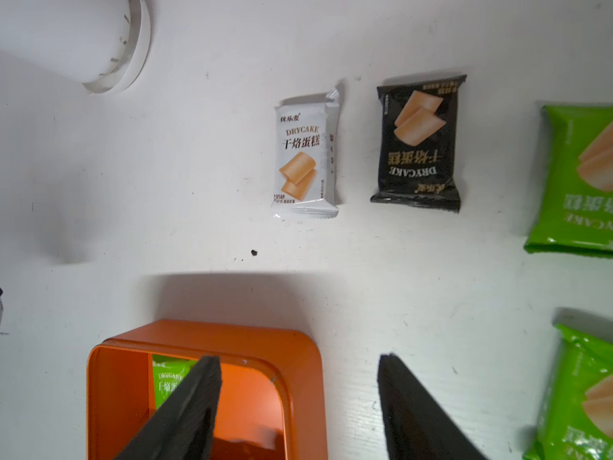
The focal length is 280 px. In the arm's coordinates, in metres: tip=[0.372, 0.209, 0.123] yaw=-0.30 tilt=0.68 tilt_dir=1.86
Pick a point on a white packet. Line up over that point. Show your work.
White packet: pixel (305, 178)
Spot straight below the gripper: (360, 302)
Gap right in the image ~ -0.036 m
Gap up in the image ~ 0.083 m
Image right, in the arm's axes = (cos(yaw), sin(yaw)) = (cos(-0.30), sin(-0.30)) = (0.955, -0.296)
Image up, in the arm's axes = (-sin(yaw), cos(yaw)) = (0.296, 0.955)
Move = gap right * image right + gap up * image up = -0.036 * (0.955, -0.296) + 0.083 * (0.296, 0.955) = (-0.010, 0.090) m
Target = tip + move = (0.372, 0.209) + (-0.010, 0.090) = (0.362, 0.299) m
Length of the move = sqrt((-0.010)**2 + 0.090**2) = 0.091 m
Already lined up (within 0.02 m)? 0.091 >= 0.02, so no
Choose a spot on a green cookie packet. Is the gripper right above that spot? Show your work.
Green cookie packet: pixel (612, 144)
Spot straight below the gripper: (360, 302)
Gap right in the image ~ 0.130 m
Gap up in the image ~ 0.087 m
Image right, in the arm's axes = (cos(yaw), sin(yaw)) = (cos(-0.30), sin(-0.30)) = (0.955, -0.296)
Image up, in the arm's axes = (-sin(yaw), cos(yaw)) = (0.296, 0.955)
Move = gap right * image right + gap up * image up = 0.130 * (0.955, -0.296) + 0.087 * (0.296, 0.955) = (0.150, 0.045) m
Target = tip + move = (0.372, 0.209) + (0.150, 0.045) = (0.522, 0.254) m
Length of the move = sqrt(0.150**2 + 0.045**2) = 0.157 m
Lined up (within 0.02 m)? 0.157 >= 0.02, so no
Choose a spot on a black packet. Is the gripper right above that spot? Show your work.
Black packet: pixel (416, 168)
Spot straight below the gripper: (360, 302)
Gap right in the image ~ 0.039 m
Gap up in the image ~ 0.084 m
Image right, in the arm's axes = (cos(yaw), sin(yaw)) = (cos(-0.30), sin(-0.30)) = (0.955, -0.296)
Image up, in the arm's axes = (-sin(yaw), cos(yaw)) = (0.296, 0.955)
Move = gap right * image right + gap up * image up = 0.039 * (0.955, -0.296) + 0.084 * (0.296, 0.955) = (0.062, 0.069) m
Target = tip + move = (0.372, 0.209) + (0.062, 0.069) = (0.434, 0.278) m
Length of the move = sqrt(0.062**2 + 0.069**2) = 0.093 m
Lined up (within 0.02 m)? 0.093 >= 0.02, so no
